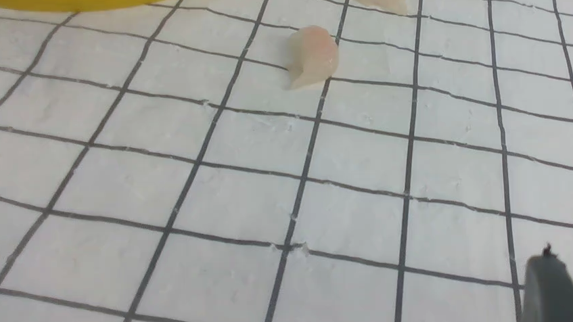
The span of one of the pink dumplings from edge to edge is 29mm.
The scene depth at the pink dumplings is 345mm.
